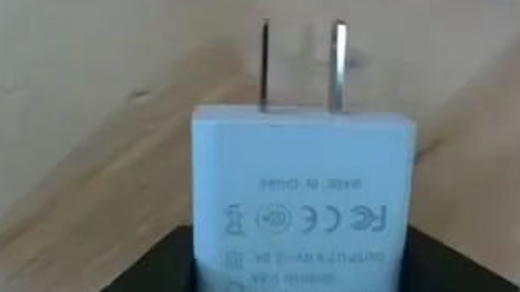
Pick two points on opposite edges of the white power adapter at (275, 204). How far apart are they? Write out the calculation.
Real span ~ 3.4 cm
Opposite edges: (194, 204), (407, 204)
Apparent span = 407 - 194 = 213 px
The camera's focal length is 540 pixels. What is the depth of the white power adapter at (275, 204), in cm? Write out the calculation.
Depth = focal length * real span / apparent span = 540 * 3.4 / 213 = 8.6 cm
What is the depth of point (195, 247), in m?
0.088
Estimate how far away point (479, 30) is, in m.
0.105
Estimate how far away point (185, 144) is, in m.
0.104
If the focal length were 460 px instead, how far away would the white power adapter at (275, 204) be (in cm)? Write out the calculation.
Depth = focal length * real span / apparent span = 460 * 3.4 / 213 = 7.3 cm
